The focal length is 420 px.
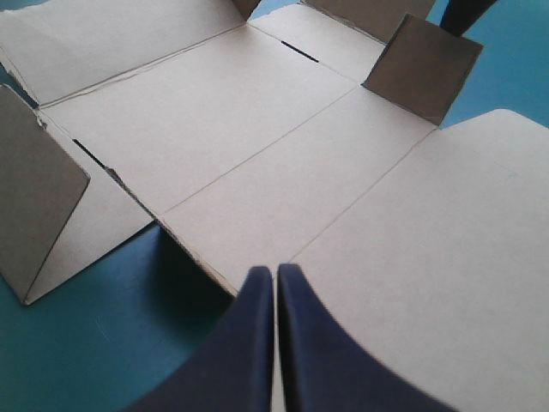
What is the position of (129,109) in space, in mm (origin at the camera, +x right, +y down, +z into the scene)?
(-141, -75, 424)

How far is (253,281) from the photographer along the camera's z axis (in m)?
0.10

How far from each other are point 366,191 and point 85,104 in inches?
11.25

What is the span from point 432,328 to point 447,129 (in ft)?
0.75

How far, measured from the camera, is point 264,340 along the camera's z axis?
81 millimetres

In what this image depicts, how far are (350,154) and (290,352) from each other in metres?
0.34

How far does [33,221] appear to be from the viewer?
28.2 cm

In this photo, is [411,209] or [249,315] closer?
[249,315]

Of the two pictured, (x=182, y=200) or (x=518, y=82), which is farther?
(x=518, y=82)

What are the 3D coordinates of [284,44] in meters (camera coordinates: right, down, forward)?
(0.016, -0.178, 0.538)

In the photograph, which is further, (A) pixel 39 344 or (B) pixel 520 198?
(B) pixel 520 198

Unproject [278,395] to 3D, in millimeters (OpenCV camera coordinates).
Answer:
(4, 125, 253)

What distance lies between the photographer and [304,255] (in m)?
0.33

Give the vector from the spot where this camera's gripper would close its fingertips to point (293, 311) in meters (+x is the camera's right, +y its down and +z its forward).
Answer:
(0.003, -0.005, -0.030)

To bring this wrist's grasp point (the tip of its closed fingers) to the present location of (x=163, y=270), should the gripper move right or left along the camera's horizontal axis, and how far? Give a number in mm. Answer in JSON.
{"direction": "left", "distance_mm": 80}

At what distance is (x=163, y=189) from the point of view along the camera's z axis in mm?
358

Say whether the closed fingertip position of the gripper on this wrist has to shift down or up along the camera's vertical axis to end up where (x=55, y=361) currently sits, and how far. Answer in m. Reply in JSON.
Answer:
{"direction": "down", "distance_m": 0.076}

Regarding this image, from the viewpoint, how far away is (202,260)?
1.027 ft

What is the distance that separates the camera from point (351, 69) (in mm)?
510

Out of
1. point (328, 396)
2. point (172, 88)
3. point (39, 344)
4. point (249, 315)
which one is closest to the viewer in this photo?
point (328, 396)

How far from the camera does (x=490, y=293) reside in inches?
12.49

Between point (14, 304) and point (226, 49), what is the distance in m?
0.36

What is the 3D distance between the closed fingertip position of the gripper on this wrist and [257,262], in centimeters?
20.0

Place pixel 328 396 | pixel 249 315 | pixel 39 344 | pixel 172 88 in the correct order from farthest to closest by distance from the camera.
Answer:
pixel 172 88, pixel 39 344, pixel 249 315, pixel 328 396

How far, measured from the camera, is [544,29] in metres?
0.63

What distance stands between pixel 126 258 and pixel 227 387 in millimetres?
267

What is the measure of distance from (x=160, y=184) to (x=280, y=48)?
0.853 feet
